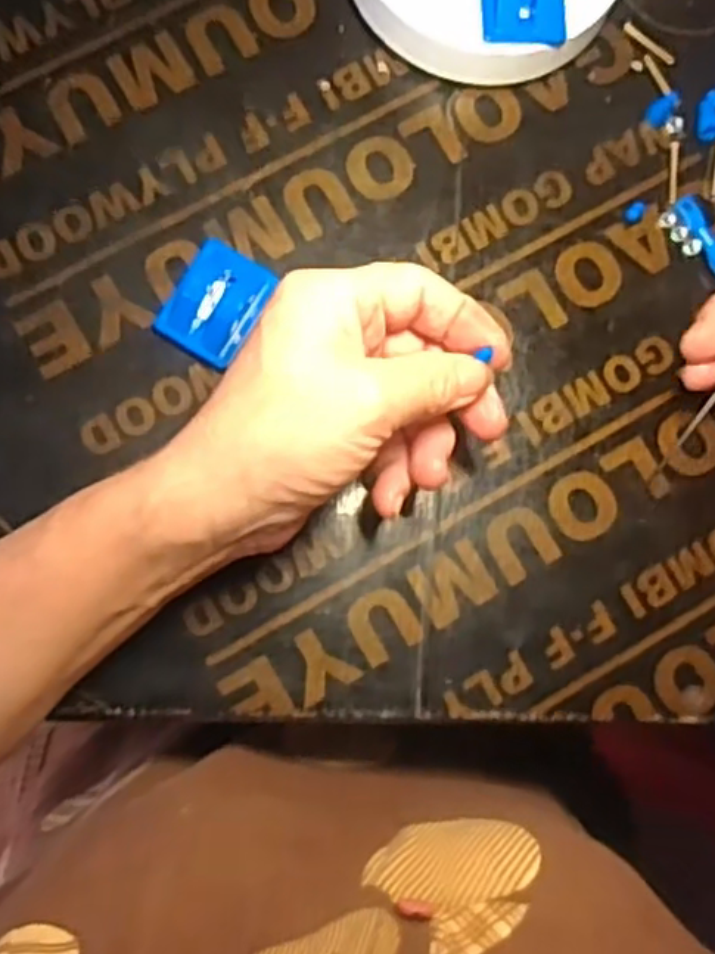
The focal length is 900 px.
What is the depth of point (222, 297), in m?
0.36
